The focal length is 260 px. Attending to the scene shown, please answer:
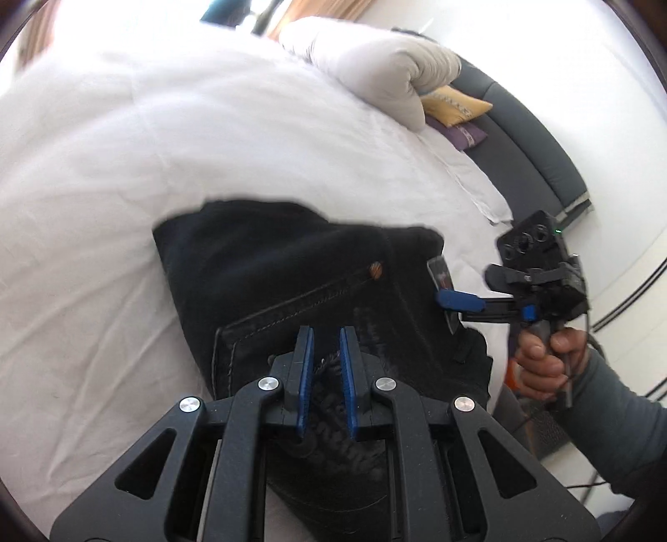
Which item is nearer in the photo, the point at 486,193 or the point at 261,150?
the point at 261,150

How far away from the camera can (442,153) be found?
1.178 meters

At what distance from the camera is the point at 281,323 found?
0.485ft

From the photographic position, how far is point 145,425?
0.336 ft

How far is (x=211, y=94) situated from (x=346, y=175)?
0.898 feet

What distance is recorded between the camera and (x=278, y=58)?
30.16 inches

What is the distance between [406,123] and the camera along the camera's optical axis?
110.9cm

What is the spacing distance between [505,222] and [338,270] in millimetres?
1469

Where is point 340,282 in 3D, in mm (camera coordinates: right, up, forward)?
(9, -9, 174)

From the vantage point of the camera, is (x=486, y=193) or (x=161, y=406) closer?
(x=161, y=406)

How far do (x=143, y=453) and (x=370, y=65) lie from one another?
4.123 ft

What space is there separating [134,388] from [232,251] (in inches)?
4.49

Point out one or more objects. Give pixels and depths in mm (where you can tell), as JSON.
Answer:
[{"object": "label", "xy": [439, 274]}, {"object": "rolled pillow", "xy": [375, 62], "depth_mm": 837}, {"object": "yellow cushion", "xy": [454, 106], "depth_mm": 1248}, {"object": "grey headboard", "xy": [533, 141]}]

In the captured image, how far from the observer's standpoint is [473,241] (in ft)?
2.044

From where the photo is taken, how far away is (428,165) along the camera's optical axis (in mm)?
872

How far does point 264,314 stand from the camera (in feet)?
0.482

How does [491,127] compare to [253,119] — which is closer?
[253,119]

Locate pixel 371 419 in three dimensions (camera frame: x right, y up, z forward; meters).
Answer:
(0.014, -0.049, 0.073)
